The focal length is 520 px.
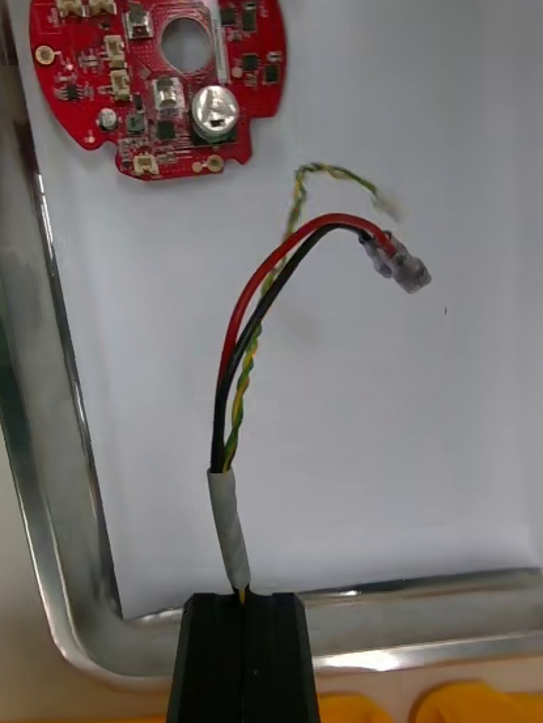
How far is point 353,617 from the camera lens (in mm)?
233

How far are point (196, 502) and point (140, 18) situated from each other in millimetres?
191

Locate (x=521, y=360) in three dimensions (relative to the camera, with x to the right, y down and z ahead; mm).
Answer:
(106, -1, 224)

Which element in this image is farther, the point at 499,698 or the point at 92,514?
the point at 499,698

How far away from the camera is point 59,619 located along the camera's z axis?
20.9 centimetres

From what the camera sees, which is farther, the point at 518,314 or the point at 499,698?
the point at 499,698

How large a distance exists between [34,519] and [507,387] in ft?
0.667

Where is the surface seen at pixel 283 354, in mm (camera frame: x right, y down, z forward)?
(5, -3, 217)

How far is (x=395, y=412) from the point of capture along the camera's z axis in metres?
0.225

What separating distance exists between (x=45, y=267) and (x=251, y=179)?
3.49 inches

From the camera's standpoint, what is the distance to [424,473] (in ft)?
0.763

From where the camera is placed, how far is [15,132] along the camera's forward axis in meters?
0.186

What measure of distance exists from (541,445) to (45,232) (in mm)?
229

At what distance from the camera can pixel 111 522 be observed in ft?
0.747

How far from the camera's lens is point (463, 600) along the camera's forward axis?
23.6 cm

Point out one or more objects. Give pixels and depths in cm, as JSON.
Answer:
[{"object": "metal tray", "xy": [21, 398], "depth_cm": 18.9}, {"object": "round red circuit board", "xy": [158, 59], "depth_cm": 18.3}]

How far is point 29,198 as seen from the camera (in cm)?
19.3

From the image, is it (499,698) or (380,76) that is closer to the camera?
(380,76)
